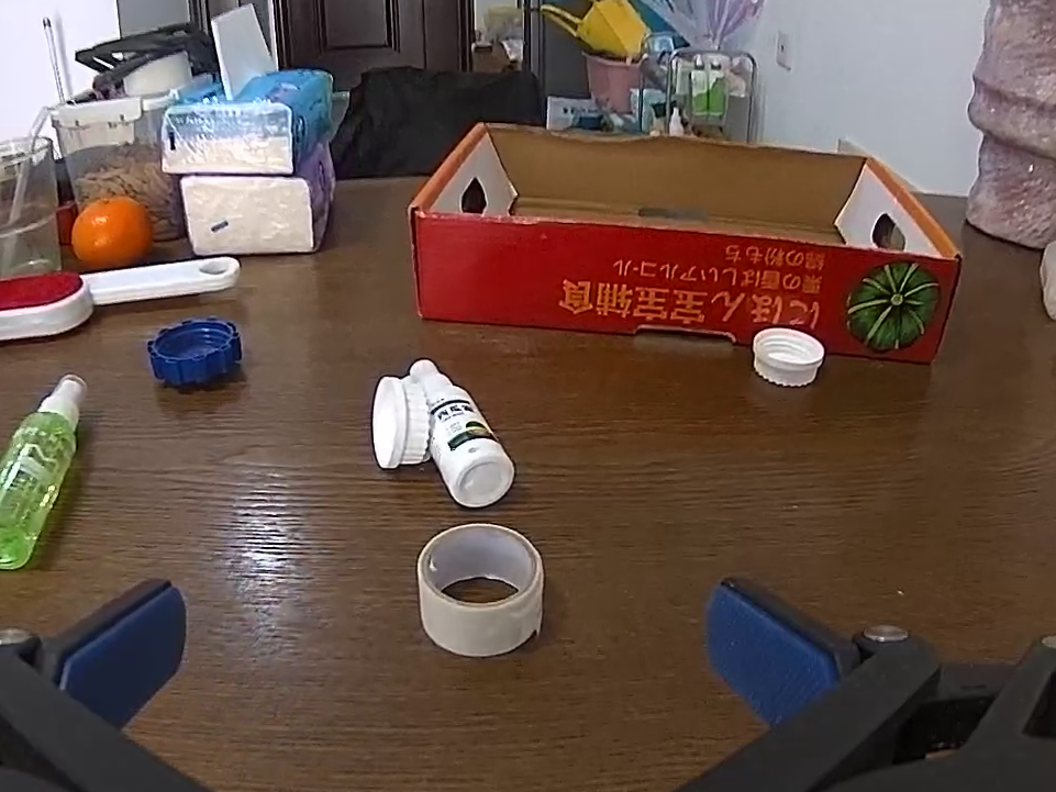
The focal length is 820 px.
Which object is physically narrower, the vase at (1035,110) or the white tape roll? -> The white tape roll.
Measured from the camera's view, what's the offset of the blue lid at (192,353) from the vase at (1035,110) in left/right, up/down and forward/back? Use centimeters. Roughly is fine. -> Left 67 centimetres; down 22 centimetres; back 9 centimetres.
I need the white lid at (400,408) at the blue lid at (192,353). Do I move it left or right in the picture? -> Left.
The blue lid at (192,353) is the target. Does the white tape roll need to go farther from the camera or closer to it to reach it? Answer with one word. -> Farther.
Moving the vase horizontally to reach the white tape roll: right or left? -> Left.
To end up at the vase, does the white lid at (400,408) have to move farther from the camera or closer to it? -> Farther.
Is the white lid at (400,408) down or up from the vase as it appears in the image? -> Down.
